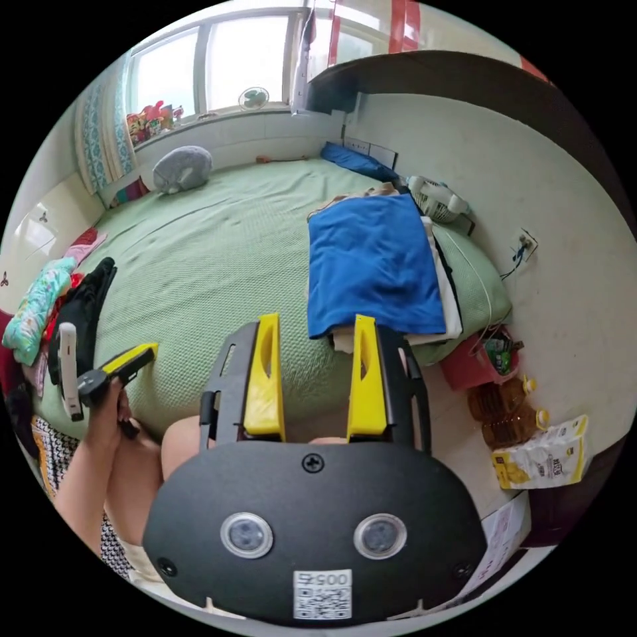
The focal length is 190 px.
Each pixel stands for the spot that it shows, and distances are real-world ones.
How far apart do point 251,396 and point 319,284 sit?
0.205 m

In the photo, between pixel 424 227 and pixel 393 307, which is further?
pixel 424 227

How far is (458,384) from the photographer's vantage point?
670mm

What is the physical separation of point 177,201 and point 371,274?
107.0 centimetres

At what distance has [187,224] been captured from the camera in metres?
0.493

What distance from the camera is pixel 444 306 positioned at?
0.280 meters

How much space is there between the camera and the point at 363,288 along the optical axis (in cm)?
23.0

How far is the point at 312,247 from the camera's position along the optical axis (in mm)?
301

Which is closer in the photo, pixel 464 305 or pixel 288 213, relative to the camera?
pixel 464 305

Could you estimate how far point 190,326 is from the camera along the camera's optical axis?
29.6 cm

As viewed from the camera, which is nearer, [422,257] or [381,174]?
[422,257]

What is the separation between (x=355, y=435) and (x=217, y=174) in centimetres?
150.5

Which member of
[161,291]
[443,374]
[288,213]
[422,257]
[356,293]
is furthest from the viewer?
[443,374]

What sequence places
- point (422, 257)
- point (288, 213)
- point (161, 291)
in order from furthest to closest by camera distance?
point (288, 213), point (161, 291), point (422, 257)

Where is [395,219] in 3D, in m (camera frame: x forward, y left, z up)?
(0.306, -0.142, 0.193)

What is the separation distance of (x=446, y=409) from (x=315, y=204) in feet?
3.268

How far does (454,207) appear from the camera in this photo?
47.0 centimetres

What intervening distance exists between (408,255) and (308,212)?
0.367 meters

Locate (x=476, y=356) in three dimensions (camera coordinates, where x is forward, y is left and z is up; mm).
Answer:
(560, -605, -137)

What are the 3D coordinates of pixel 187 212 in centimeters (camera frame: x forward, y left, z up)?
(56.2, 54.5, 44.7)

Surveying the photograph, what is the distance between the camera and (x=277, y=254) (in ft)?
1.294

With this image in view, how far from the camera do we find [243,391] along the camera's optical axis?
69 millimetres

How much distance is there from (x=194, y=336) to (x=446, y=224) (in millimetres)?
883
